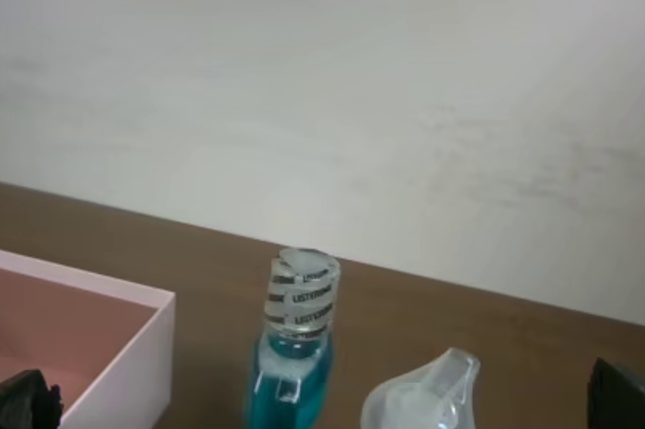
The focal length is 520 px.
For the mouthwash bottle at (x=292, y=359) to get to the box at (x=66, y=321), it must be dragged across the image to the left.
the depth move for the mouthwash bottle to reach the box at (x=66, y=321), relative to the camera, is farther
